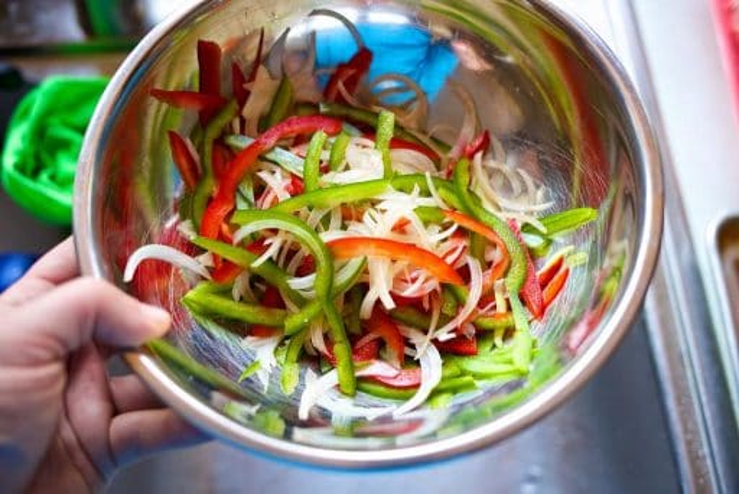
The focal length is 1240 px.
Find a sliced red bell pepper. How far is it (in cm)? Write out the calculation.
Pixel: (251, 156)
Edges: (201, 223), (322, 116)
Apparent span = √((322 - 201)² + (223 - 116)²) = 162 px
Real span ≈ 7.3 cm
Depth = focal length × real span / apparent span = 1240 × 7.3 / 162 = 55.9 cm
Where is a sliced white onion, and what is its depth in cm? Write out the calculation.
Pixel: (334, 380)
Edges: (300, 397), (391, 366)
Apparent span = √((391 - 300)² + (397 - 366)²) = 96 px
Real span ≈ 4.1 cm
Depth = focal length × real span / apparent span = 1240 × 4.1 / 96 = 53.0 cm
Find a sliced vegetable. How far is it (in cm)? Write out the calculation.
Pixel: (394, 253)
Edges: (329, 241), (464, 282)
Apparent span = √((464 - 329)² + (282 - 241)²) = 141 px
Real span ≈ 6.1 cm
Depth = focal length × real span / apparent span = 1240 × 6.1 / 141 = 53.6 cm
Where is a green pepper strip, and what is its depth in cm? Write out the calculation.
Pixel: (513, 270)
Edges: (465, 159), (530, 363)
Apparent span = √((530 - 465)² + (363 - 159)²) = 214 px
Real span ≈ 9.4 cm
Depth = focal length × real span / apparent span = 1240 × 9.4 / 214 = 54.5 cm
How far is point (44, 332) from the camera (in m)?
0.486
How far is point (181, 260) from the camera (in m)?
0.544
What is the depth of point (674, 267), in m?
0.652
